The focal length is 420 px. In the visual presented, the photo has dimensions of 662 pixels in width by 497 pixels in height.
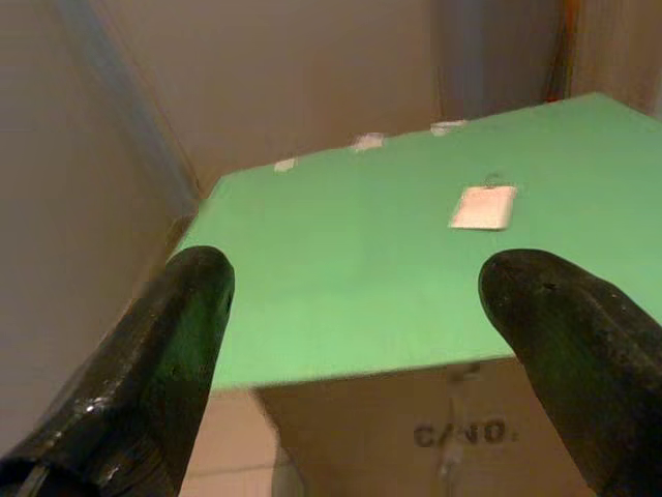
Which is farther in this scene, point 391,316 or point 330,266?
point 330,266

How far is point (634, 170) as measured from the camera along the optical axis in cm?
41.1

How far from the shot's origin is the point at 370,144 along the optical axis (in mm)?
635

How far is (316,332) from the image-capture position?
344 millimetres

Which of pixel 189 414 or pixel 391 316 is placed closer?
pixel 189 414

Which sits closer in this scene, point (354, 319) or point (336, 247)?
point (354, 319)

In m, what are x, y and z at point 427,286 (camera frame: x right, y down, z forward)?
(0.081, 0.033, 0.352)

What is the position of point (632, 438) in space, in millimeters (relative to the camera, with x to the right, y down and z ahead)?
(44, 28, 61)

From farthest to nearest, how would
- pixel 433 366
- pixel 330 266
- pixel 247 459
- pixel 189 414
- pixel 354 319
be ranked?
pixel 247 459 > pixel 330 266 > pixel 354 319 > pixel 433 366 > pixel 189 414

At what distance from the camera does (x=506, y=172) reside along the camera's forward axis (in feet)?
1.515

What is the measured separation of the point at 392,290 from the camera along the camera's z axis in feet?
1.181

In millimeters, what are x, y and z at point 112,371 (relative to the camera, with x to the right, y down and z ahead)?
(-31, 18, 59)

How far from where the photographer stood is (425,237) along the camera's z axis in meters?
0.406

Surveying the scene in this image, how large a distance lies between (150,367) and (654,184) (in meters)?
0.466

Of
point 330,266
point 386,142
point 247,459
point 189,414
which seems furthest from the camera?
point 247,459

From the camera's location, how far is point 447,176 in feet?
1.605

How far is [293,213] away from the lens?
0.523 metres

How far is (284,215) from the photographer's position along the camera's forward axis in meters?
0.525

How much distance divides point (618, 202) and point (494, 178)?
11.9 cm

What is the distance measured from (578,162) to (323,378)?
359 mm

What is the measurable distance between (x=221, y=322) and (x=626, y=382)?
0.076m

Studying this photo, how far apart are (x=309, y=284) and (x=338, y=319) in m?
0.060

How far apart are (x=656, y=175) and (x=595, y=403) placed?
43.3cm
